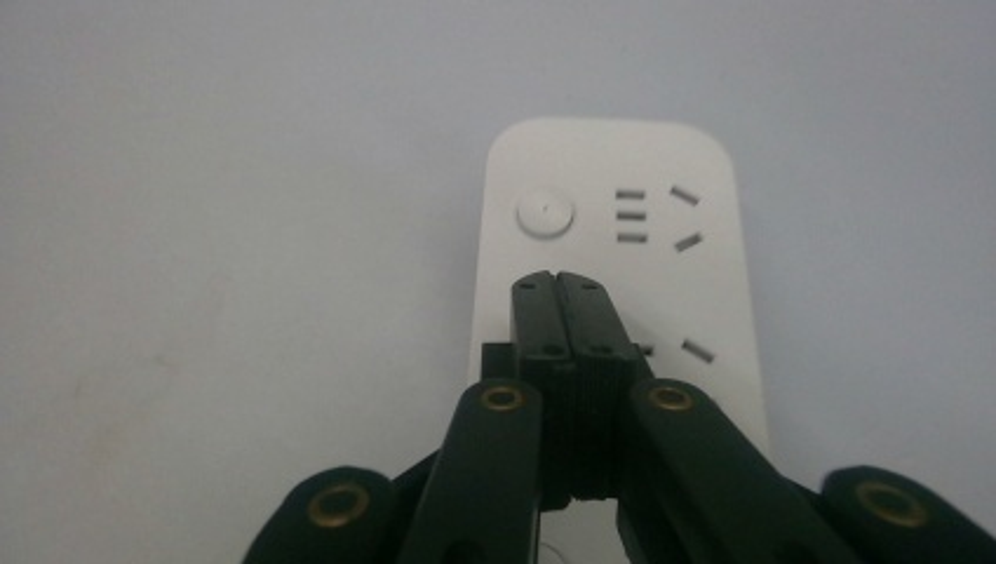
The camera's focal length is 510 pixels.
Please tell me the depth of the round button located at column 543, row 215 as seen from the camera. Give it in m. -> 0.128
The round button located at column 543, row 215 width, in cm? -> 1.3
